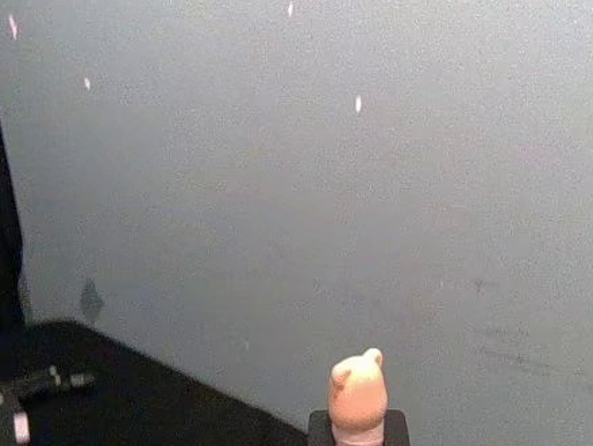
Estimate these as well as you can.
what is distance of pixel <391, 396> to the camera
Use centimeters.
51 centimeters.
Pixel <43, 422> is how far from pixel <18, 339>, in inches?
9 inches.
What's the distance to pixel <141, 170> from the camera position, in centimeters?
70 centimeters.
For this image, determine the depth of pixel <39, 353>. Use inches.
30 inches.
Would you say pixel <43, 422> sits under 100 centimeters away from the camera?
Yes.
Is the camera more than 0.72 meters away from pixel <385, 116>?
No.
